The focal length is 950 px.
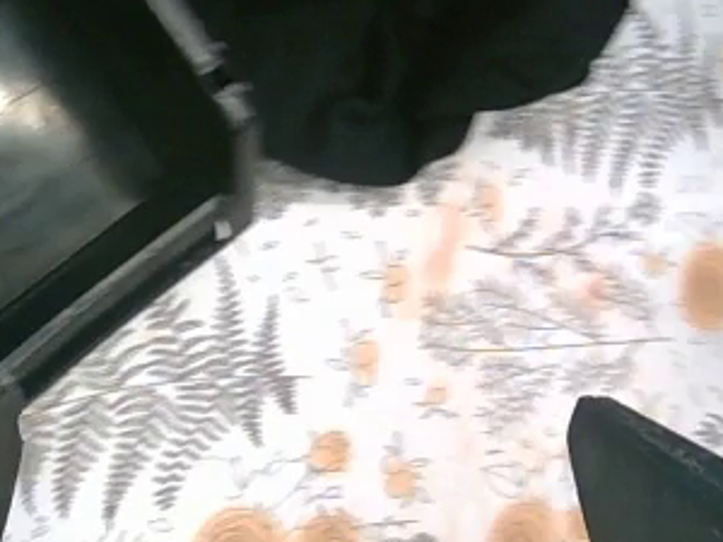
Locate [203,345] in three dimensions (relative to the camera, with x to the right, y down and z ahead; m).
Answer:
(-0.062, 0.029, 0.366)

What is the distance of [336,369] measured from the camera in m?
0.396

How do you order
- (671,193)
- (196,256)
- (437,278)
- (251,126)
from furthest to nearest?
1. (671,193)
2. (437,278)
3. (196,256)
4. (251,126)

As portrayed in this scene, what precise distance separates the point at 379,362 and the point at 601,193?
14.7 centimetres

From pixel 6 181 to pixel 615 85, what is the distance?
0.970 feet

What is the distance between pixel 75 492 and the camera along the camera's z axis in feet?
1.118

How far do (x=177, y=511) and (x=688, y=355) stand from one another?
28.4 centimetres

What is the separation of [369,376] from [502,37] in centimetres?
14.8

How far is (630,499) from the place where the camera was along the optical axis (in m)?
0.126

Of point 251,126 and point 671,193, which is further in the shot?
point 671,193

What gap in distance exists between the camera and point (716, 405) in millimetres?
514

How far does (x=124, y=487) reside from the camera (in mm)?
350

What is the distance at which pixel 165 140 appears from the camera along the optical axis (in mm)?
330

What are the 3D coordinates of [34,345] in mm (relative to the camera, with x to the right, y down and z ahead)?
(-103, 23, 291)

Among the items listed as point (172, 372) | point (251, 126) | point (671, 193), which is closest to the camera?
point (251, 126)

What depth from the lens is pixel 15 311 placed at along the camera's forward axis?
316mm

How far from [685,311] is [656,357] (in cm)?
3.1

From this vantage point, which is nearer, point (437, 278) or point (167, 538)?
point (167, 538)

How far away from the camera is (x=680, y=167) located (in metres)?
0.497

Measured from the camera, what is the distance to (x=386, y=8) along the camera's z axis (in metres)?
0.373

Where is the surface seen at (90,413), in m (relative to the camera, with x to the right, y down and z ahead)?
(-0.101, 0.053, 0.344)

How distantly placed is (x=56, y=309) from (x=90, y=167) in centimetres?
6.4

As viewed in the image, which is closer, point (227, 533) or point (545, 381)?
point (227, 533)
